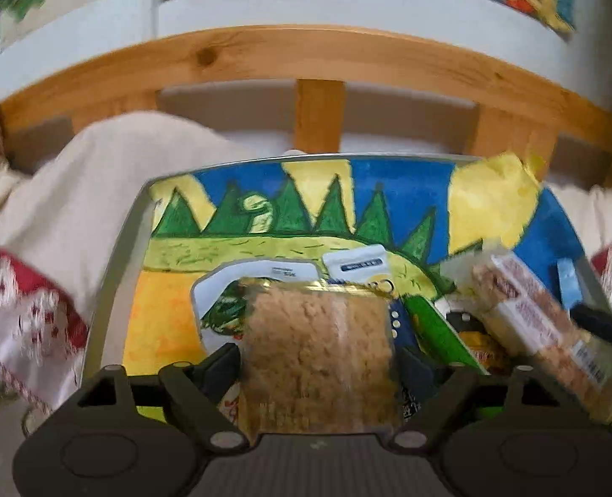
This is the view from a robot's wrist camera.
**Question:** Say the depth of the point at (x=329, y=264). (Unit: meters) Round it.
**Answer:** 0.21 m

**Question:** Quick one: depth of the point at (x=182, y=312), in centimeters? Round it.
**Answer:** 20 cm

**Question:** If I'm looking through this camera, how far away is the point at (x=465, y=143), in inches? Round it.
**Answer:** 12 in

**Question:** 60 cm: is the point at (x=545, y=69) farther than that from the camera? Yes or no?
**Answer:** No

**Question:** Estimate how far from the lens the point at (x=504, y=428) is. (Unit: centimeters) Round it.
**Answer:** 5 cm

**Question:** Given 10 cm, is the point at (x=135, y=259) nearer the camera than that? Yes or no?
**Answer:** No

